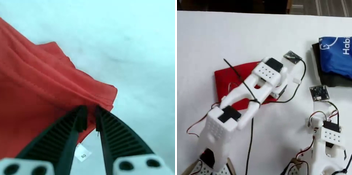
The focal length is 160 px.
In this image, the depth of the red shirt at (22,102) is roughly 14 cm.
The camera sees point (136,116) at a depth of 17 cm.
The range from the camera to the small white tag at (83,156) is 19 cm.
Along the camera's viewing axis, point (73,162) is 20 cm out.
Along the camera's viewing axis, point (117,150) is 9 cm out.
Depth comparison of point (147,87) and point (111,12): the farther is point (147,87).
